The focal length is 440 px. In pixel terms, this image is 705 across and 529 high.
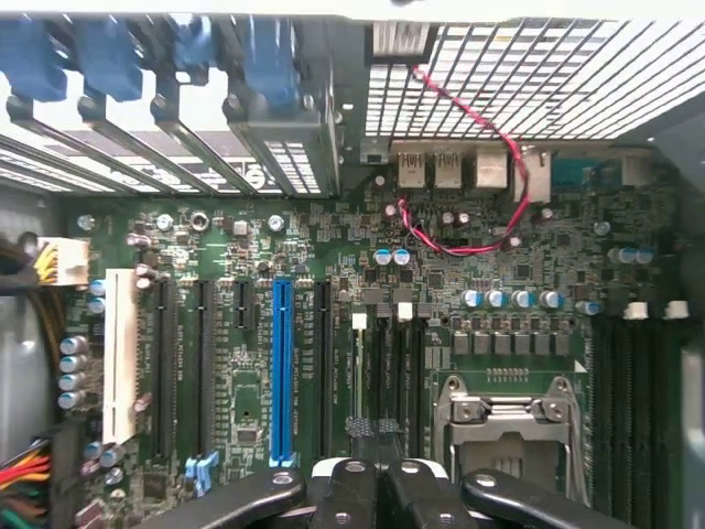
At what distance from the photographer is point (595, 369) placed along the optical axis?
0.740ft

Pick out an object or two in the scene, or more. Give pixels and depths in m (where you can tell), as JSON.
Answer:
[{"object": "red wire", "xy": [469, 250]}, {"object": "CPU socket", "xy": [509, 432], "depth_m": 0.221}]

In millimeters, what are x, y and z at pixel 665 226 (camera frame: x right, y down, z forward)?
(167, -23, 228)

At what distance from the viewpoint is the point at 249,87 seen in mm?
117

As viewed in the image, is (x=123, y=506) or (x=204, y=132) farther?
(x=123, y=506)

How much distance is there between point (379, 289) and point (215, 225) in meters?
0.092

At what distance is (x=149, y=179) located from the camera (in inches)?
7.67

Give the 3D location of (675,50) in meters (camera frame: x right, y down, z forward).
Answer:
(0.088, -0.060, 0.116)

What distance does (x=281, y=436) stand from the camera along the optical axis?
0.217 m

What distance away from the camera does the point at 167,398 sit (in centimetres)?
21.8

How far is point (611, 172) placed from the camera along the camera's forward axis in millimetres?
216

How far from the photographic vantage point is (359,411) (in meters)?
0.221

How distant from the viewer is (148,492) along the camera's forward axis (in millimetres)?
224

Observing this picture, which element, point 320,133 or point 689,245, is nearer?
point 320,133

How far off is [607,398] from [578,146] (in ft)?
0.426

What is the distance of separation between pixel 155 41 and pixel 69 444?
19.7cm

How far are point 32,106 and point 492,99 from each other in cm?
14.2

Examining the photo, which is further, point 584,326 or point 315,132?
point 584,326
